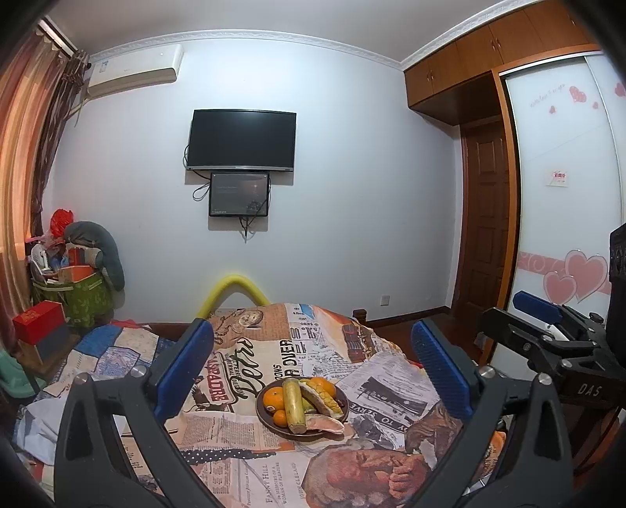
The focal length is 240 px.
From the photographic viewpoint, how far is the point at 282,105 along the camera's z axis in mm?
1538

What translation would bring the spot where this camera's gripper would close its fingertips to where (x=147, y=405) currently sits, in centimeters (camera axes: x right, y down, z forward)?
(-5.3, 1.5, -7.9)

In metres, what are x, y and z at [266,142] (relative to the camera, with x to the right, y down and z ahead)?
(-0.321, -0.747, 1.490)

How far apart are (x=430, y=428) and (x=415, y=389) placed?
0.485 ft

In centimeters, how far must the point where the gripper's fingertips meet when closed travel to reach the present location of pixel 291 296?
169.2

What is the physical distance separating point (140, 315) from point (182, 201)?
0.934m

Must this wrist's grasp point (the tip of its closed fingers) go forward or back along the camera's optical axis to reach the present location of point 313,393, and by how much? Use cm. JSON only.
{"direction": "forward", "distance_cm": 28.0}

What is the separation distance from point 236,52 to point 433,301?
2987 mm

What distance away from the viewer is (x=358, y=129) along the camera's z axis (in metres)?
1.739

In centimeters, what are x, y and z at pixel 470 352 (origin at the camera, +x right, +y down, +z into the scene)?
(126.5, 81.5, 152.5)

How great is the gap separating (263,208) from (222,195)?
0.289m

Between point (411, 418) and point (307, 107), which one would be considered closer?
point (411, 418)

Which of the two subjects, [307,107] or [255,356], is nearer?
[255,356]

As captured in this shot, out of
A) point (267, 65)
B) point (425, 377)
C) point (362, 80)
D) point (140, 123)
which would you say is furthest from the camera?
point (362, 80)

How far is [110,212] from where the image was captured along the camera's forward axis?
1.268m

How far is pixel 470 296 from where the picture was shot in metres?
2.006

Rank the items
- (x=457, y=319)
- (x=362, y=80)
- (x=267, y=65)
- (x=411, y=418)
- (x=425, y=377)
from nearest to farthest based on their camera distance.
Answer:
1. (x=411, y=418)
2. (x=425, y=377)
3. (x=267, y=65)
4. (x=362, y=80)
5. (x=457, y=319)

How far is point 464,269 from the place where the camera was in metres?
2.100

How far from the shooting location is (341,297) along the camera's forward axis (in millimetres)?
1925

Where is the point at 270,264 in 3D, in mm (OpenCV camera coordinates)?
(-307, 87, 1704)

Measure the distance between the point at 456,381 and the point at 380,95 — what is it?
7.432ft

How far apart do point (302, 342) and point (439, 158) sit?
2.191 meters

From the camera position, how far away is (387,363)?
618 millimetres

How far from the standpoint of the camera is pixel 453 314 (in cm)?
221.3

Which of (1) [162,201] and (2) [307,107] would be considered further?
(2) [307,107]

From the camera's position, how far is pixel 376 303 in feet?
6.722

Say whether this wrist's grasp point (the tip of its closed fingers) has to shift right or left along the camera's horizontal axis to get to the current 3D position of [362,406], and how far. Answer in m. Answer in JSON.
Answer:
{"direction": "right", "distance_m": 0.107}
